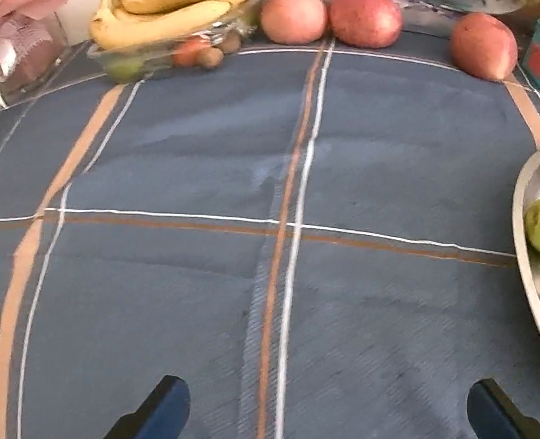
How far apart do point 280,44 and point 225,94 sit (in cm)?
10.6

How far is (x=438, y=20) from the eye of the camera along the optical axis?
32.5cm

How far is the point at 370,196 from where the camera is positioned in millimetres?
216

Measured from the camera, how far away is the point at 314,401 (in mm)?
152

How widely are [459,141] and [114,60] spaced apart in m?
0.356

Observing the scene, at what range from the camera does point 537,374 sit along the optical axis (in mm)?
134

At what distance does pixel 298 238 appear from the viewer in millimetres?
206

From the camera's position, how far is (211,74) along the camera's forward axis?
1.051 ft

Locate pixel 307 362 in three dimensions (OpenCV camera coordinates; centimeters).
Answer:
(1.9, 7.5, 16.4)

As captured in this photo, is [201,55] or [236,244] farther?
[201,55]

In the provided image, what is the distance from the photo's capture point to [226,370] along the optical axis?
0.550 feet

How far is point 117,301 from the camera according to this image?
20.0cm

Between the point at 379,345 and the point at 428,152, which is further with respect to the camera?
the point at 428,152

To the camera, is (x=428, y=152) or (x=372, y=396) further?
(x=428, y=152)

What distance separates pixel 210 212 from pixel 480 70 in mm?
296

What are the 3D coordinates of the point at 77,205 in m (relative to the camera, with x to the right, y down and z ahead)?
(-0.163, -0.019, 0.250)

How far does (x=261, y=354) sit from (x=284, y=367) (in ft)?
0.050
